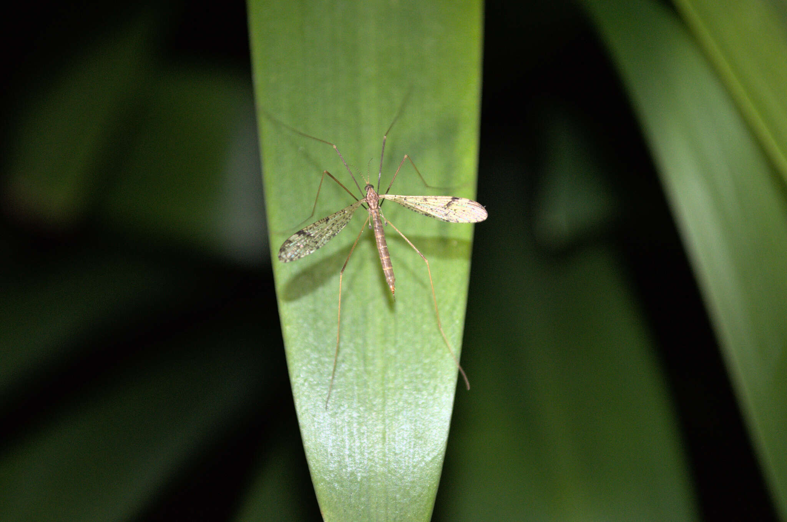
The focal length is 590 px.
- The crane fly — depth?
- approximately 64 mm
- What's the depth of the surface at x=580, y=418 in this frame?
- approximately 72 mm
- What's the camera depth reading for the surface at x=649, y=262?
- approximately 87 mm
- How much distance separates the camera from the surface at x=18, y=130?
- approximately 75 mm
- The surface at x=308, y=61 and the crane fly at x=378, y=221: distance?
- approximately 18 mm
- Find the distance between the surface at x=308, y=61 and the camera.
- approximately 58 mm
- Checking: how far is the surface at x=18, y=130 from the surface at x=580, y=418?
- approximately 79 mm
